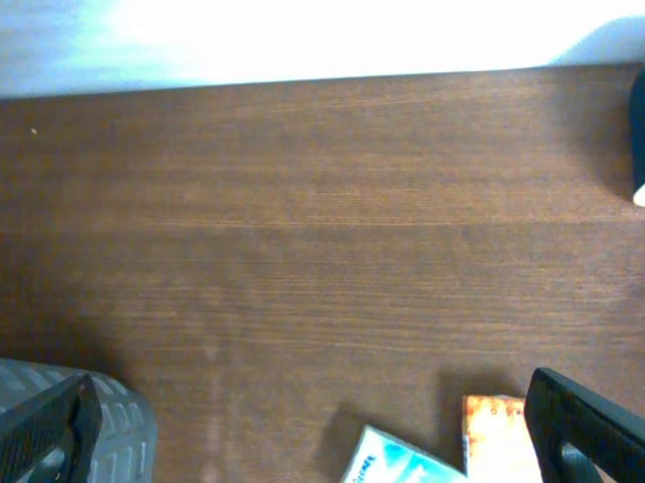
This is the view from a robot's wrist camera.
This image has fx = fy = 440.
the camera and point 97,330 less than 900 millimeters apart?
yes
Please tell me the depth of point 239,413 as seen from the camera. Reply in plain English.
Looks like 344 millimeters.
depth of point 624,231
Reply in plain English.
Looks like 353 millimeters.
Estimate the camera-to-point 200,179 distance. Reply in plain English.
Its depth is about 405 millimeters.
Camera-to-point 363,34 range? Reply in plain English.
Roughly 369 millimeters.
